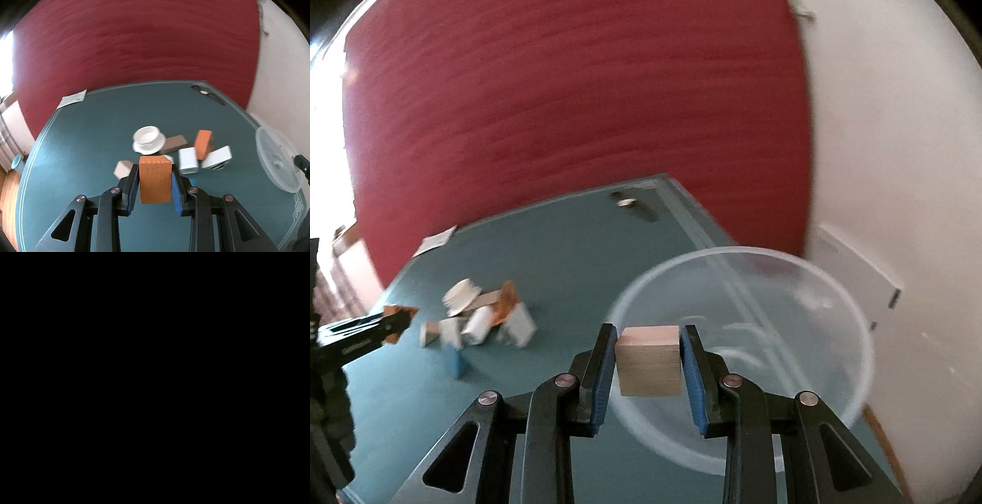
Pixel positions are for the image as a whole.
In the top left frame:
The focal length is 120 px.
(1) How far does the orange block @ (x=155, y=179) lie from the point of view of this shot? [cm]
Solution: 10.3 centimeters.
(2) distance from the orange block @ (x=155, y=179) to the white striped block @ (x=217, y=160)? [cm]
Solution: 14.2 centimeters.
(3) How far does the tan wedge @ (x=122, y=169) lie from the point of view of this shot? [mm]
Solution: 190 millimeters.
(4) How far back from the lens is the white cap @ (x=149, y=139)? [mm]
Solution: 231 millimeters.
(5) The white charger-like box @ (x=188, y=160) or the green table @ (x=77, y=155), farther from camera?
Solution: The green table.
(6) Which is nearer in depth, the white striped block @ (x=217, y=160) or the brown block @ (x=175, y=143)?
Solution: The white striped block.
